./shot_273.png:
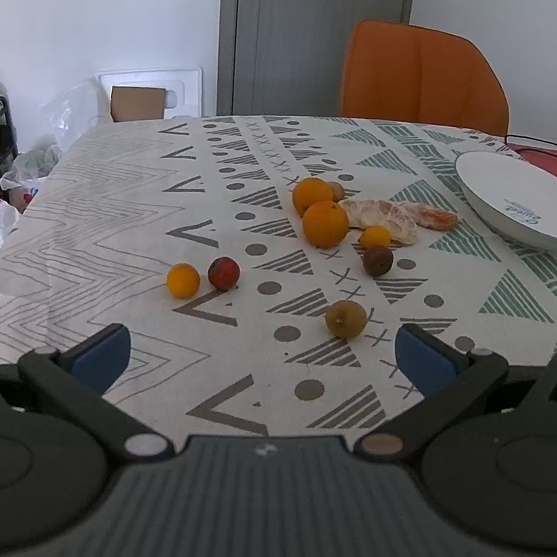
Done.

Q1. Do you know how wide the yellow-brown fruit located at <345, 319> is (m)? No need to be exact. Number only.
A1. 0.03

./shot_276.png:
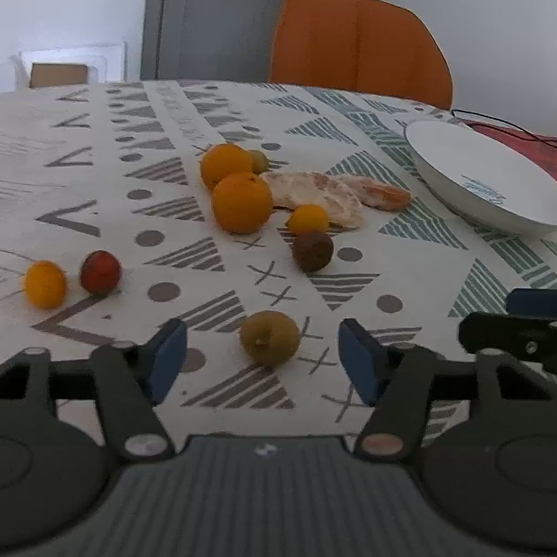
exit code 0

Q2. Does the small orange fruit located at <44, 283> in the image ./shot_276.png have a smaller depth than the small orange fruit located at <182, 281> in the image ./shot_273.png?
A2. yep

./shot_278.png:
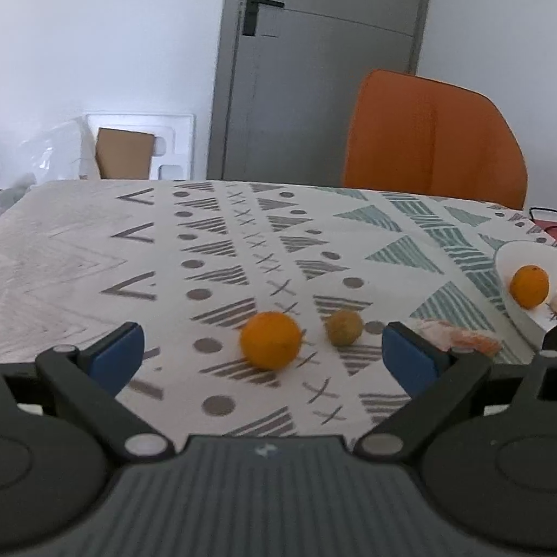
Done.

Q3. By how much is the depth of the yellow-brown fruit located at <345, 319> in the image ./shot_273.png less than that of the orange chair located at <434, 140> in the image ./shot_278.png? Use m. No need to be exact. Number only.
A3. 0.55

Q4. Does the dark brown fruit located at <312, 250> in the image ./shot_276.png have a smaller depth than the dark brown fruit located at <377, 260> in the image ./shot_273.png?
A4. yep

